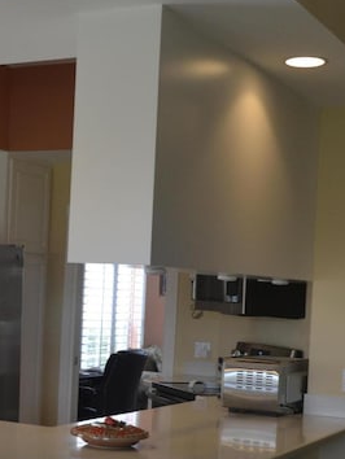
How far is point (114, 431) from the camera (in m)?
3.512
